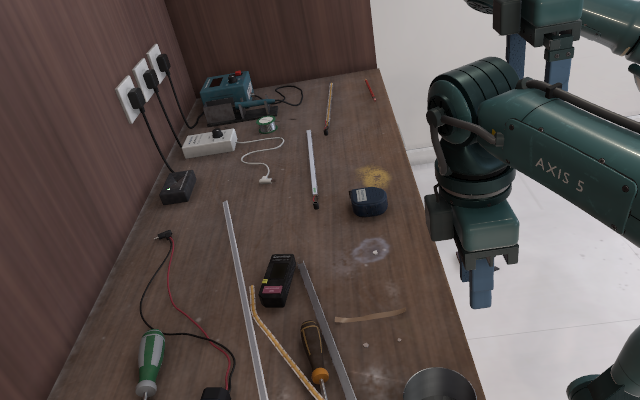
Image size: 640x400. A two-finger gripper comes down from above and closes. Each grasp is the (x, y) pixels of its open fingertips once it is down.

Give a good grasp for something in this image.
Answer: [[347, 209], [392, 203]]

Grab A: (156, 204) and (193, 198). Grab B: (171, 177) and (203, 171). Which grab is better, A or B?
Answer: A

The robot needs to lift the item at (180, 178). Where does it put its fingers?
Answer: [[158, 198], [196, 193]]

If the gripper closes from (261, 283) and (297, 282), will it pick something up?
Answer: Yes

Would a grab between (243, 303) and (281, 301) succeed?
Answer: No

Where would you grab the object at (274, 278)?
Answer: [[254, 286], [305, 280]]

